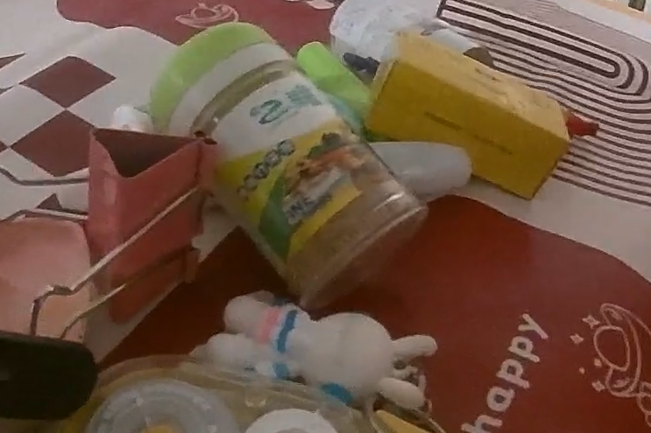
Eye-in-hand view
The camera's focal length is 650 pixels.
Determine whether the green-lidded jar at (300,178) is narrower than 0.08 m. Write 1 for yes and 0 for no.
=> 1
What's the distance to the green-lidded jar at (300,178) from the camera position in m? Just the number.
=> 0.165
